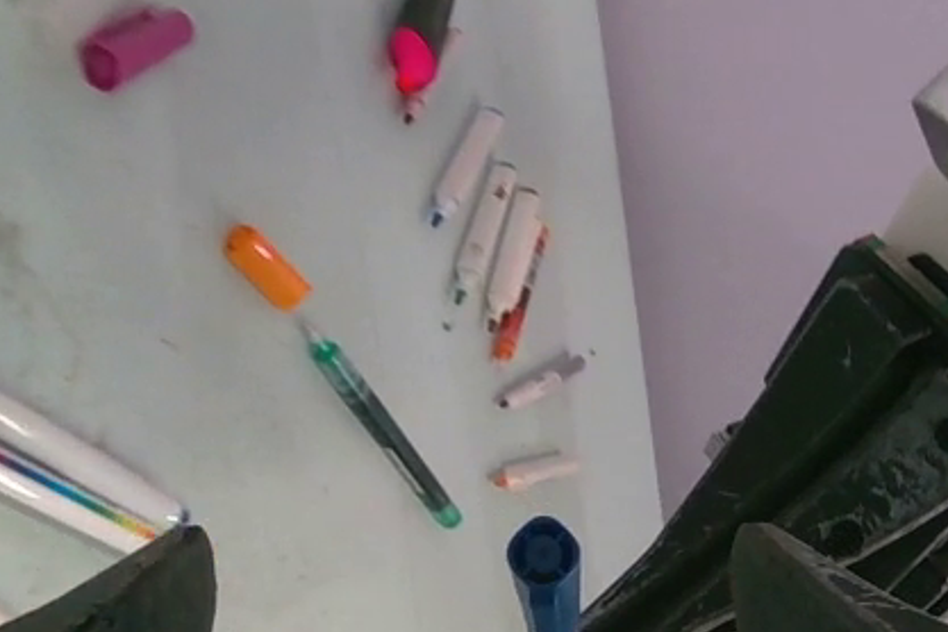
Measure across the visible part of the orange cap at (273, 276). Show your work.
True span: about 3.2 cm
Edges: (228, 230), (300, 303)
Span in the image = sqrt((300 - 228)^2 + (303 - 230)^2) = 103 px
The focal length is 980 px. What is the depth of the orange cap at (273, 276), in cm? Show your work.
Depth = focal length * true span / span in the image = 980 * 3.2 / 103 = 30.4 cm
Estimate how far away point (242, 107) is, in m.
0.312
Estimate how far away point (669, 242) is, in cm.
80.7
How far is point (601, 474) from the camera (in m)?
0.641
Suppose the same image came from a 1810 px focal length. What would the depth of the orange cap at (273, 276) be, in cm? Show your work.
Depth = focal length * true span / span in the image = 1810 * 3.2 / 103 = 56.2 cm
